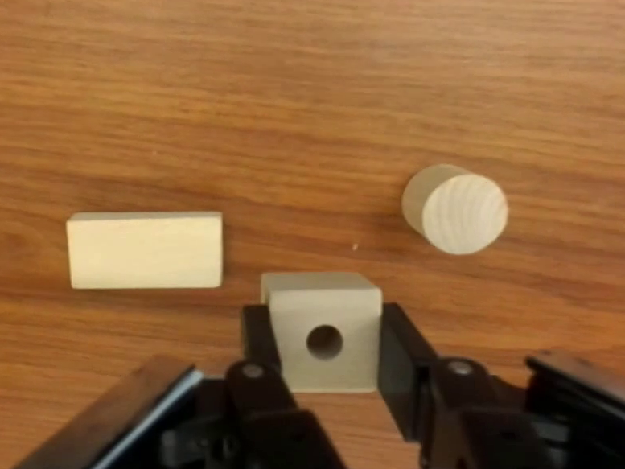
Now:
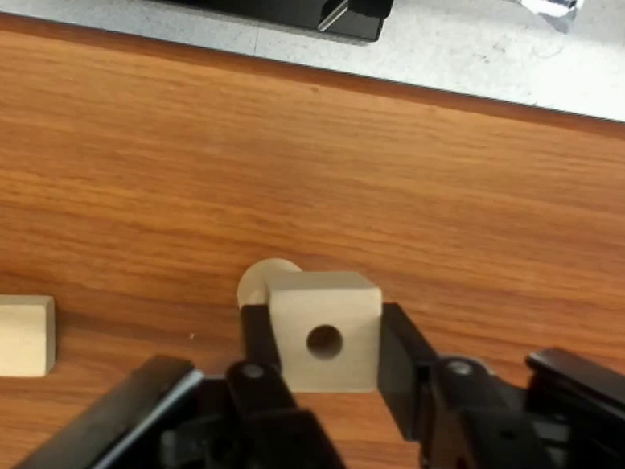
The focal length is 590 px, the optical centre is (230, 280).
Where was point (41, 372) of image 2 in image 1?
[211, 284]
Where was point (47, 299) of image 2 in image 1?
[217, 215]
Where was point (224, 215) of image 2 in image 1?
[389, 122]
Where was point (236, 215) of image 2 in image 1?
[403, 121]
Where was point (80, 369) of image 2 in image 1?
[245, 283]
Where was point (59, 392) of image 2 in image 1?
[224, 307]
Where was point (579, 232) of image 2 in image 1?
out of view
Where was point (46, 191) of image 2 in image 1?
[215, 106]
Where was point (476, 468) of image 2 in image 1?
on the gripper
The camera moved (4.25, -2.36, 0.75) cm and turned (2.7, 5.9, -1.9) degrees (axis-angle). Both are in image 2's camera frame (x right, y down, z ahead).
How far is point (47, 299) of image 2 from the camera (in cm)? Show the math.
Same point in image 1: (217, 215)
Lens distortion: small
Corrected for the turn = (217, 215) rotated by (-2.7, -5.9, 1.9) degrees = (158, 241)
Parallax in x = 158 - 47 = 111 px
Pixels from centre = 158 - 230 = -72 px
Depth = (focal length * move right - pixels from centre * move ahead) / parallax = (590 * 4.25 - (-72) * 0.75) / 111 = (2507.5 - (-54)) / 111 = 2561.5 / 111 = 23.1 cm
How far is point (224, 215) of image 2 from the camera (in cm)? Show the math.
Same point in image 1: (389, 122)
Lens distortion: small
Corrected for the turn = (389, 122) rotated by (-2.7, -5.9, 1.9) degrees = (328, 159)
Parallax in x = 328 - 224 = 104 px
Pixels from centre = 328 - 230 = 98 px
Depth = (focal length * move right - pixels from centre * move ahead) / parallax = (590 * 4.25 - 98 * 0.75) / 104 = (2507.5 - 73.5) / 104 = 2434 / 104 = 23.4 cm
